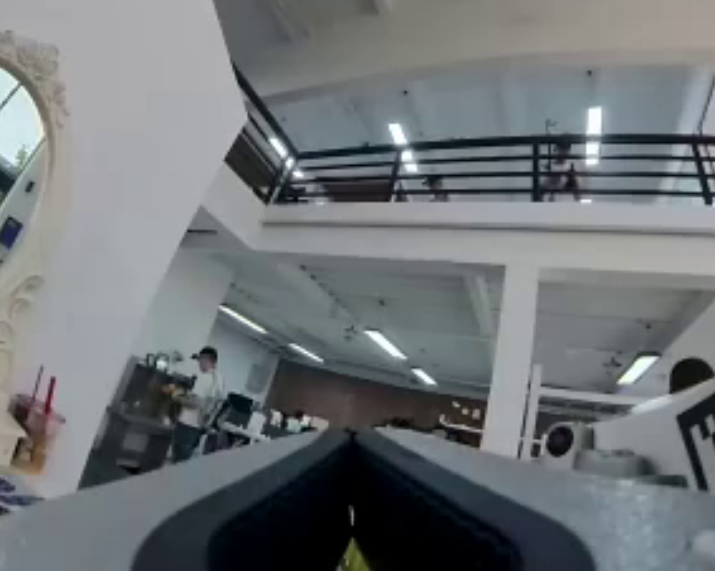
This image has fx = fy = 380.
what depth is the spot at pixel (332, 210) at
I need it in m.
3.374 m
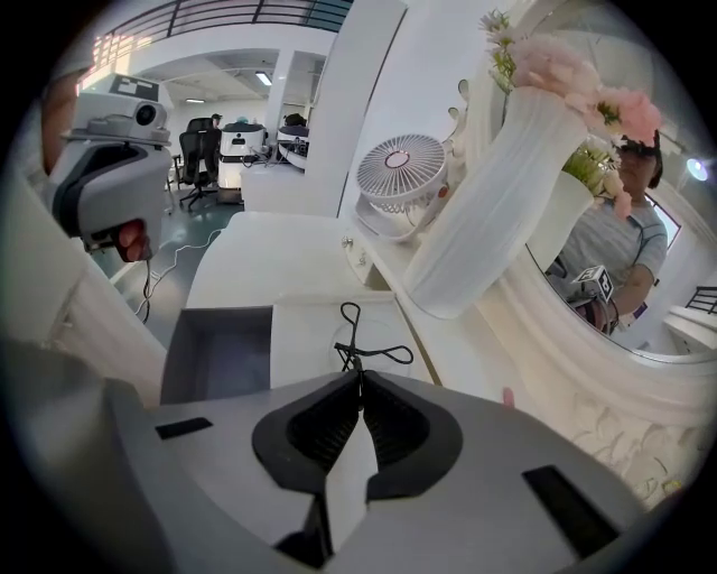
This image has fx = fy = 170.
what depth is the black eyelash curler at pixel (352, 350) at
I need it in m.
0.148 m
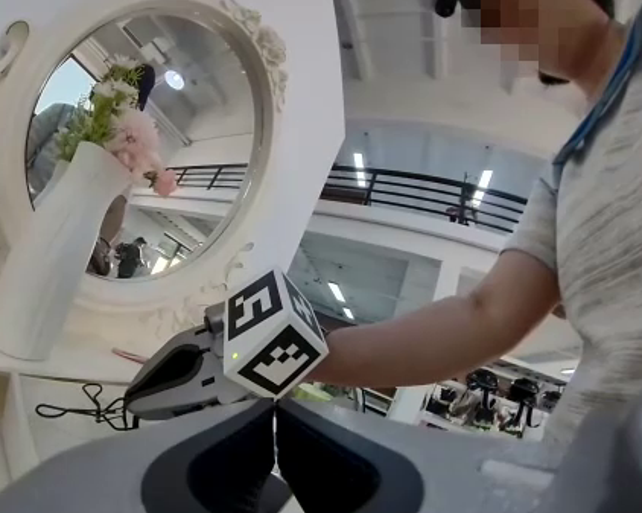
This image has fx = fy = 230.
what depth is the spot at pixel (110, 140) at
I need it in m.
0.167 m
